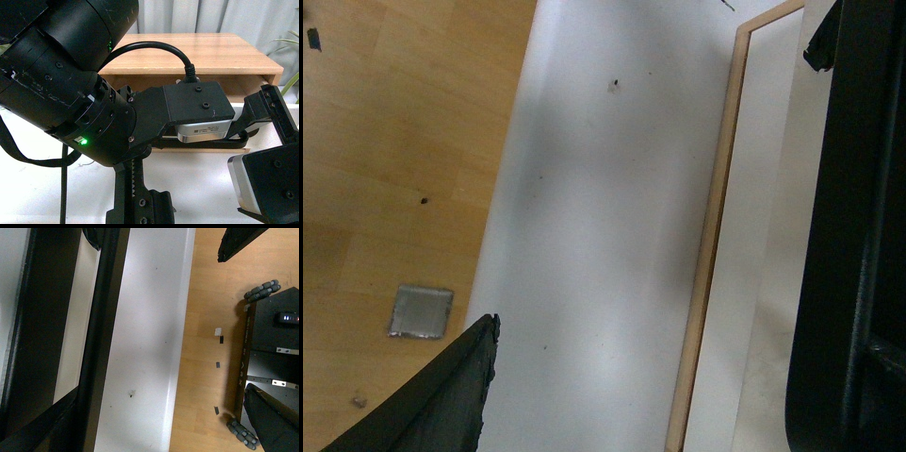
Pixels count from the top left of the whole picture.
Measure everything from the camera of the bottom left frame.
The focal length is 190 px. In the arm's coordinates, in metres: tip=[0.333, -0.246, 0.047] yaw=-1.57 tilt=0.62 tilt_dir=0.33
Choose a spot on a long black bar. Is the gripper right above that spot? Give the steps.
Long black bar: at (100, 345)
Where the gripper would land: (179, 366)
Gap right in the image: about -0.024 m
Gap up in the image: about 0.019 m
Image right, in the arm's axes = (cos(yaw), sin(yaw)) = (cos(-1.57), sin(-1.57)) = (0.001, -1.000)
Image up, in the arm's axes = (-sin(yaw), cos(yaw)) = (1.000, 0.001)
Move = gap right * image right + gap up * image up = -0.024 * (0.001, -1.000) + 0.019 * (1.000, 0.001) = (0.019, 0.024) m
Goal = tip + move = (0.333, -0.246) + (0.019, 0.024) = (0.352, -0.222) m
Length of the move = sqrt(0.019^2 + 0.024^2) = 0.031 m
Lined up (within 0.02 m)? 0.031 >= 0.02, so no
